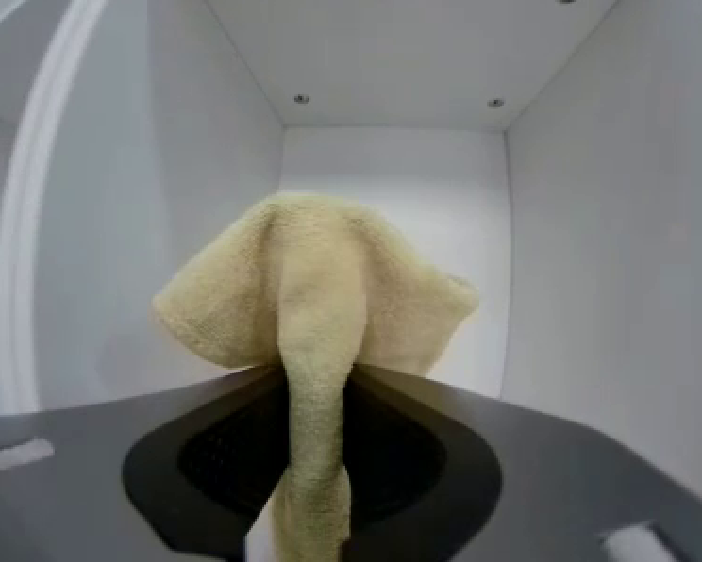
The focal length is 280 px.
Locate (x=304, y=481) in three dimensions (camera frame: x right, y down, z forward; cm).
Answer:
(-1.7, 8.0, 10.4)

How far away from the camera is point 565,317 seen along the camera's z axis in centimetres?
19.2

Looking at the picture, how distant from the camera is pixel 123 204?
0.098 meters

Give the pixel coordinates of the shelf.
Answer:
[612,206]

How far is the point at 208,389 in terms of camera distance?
3.09 inches

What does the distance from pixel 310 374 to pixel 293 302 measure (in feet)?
0.081

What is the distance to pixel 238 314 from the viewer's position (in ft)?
0.324

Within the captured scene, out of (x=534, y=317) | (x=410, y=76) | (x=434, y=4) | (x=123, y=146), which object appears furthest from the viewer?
(x=534, y=317)

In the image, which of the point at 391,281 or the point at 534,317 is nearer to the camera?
the point at 391,281

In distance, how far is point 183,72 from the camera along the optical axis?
4.52 inches

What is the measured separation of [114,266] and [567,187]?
0.933 ft

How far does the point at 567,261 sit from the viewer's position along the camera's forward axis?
0.190 meters

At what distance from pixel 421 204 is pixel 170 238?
0.781ft

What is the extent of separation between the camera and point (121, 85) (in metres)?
0.080

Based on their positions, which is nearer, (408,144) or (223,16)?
(223,16)

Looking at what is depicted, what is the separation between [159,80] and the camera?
10.0cm

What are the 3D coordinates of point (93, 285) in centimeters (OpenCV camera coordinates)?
(-10.2, 0.6, 8.9)

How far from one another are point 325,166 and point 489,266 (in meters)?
0.206
